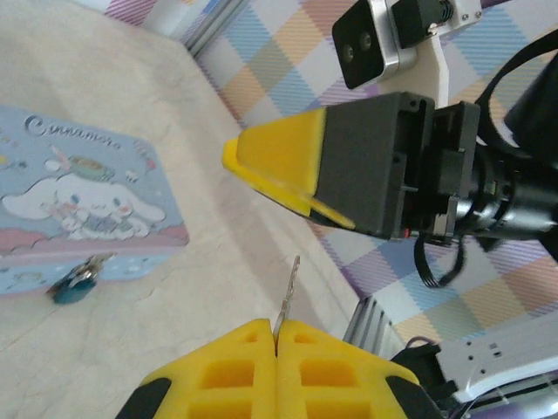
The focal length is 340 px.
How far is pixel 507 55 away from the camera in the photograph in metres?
0.612

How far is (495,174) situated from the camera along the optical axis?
0.186 metres

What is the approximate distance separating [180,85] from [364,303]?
1.996ft

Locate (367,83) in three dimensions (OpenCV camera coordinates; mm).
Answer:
(55, -74, 199)

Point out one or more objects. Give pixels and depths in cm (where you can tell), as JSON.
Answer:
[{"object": "tin", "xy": [78, 201], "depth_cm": 26.0}, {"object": "padlock", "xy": [77, 281], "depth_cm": 26.8}, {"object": "key", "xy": [291, 286]}]

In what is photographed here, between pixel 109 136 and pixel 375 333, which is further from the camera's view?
pixel 375 333

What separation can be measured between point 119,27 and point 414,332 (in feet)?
2.861

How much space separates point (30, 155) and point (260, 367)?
0.869ft

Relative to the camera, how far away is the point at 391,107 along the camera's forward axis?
13.8 centimetres

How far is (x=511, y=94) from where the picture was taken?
1.970 ft

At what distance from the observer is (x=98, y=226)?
26.1cm

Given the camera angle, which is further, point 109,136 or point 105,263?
point 109,136

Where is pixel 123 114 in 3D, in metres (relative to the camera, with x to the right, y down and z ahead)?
(-0.214, -0.136, 0.484)

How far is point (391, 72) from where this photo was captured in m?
0.184

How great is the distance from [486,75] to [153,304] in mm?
682

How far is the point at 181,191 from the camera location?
485 mm

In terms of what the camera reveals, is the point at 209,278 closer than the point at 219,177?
Yes

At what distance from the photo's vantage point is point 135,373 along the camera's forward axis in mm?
296
